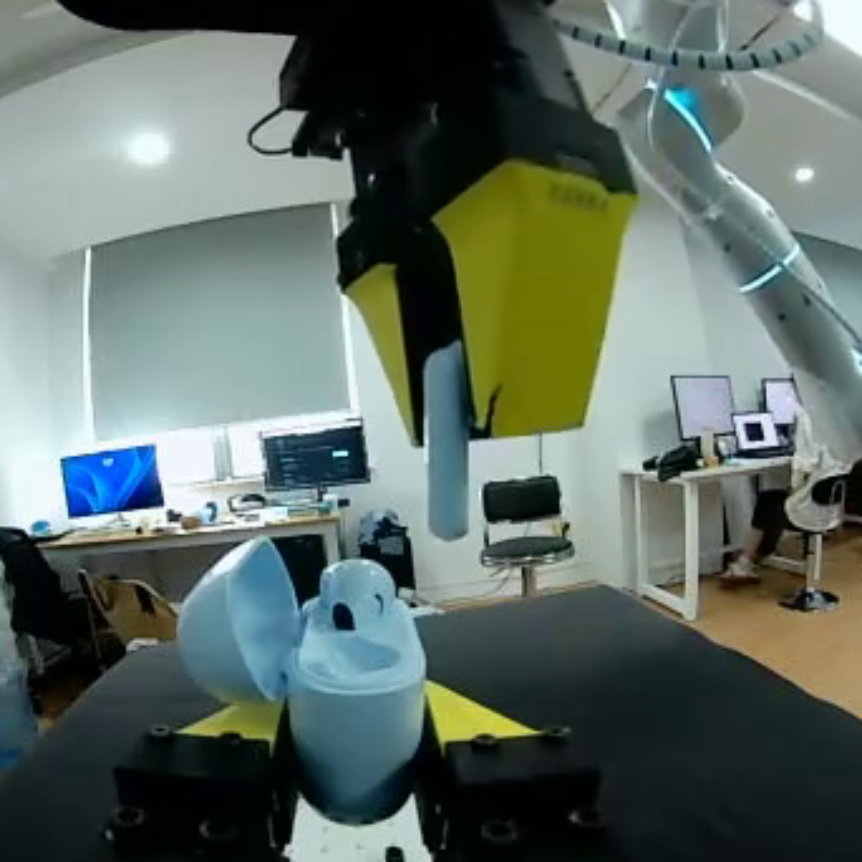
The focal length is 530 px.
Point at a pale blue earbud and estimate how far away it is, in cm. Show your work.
Position in the image: (449, 447)
Opposite edges: (446, 344), (446, 540)
Apparent size = 540 - 344 = 196 px
Physical size: about 3.2 cm
Distance = focal length * physical size / apparent size = 530 * 3.2 / 196 = 8.7 cm
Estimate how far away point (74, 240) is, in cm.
262.5
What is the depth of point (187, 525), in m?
2.217
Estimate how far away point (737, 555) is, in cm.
231.6
